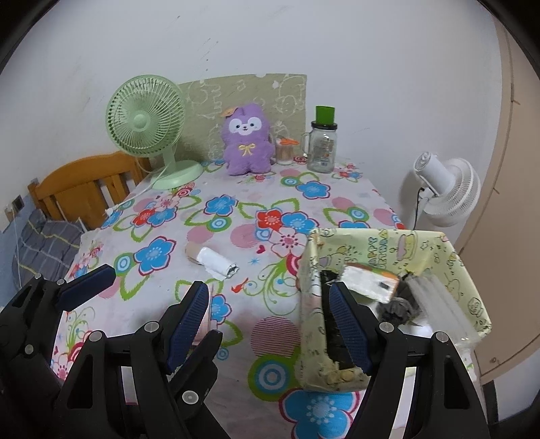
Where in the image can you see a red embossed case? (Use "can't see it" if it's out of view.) can't see it
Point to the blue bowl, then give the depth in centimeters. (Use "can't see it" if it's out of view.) can't see it
Find the distance between the spot at [177, 343] and the paper-covered box near [398, 243]. (Use "can't see it" if it's out of view.) 24.8 cm
does the spot at [312, 111] exceed 100 cm in distance from the camera
Yes or no? no
Quick one: depth of the spot at [212, 200]? 46.0 cm
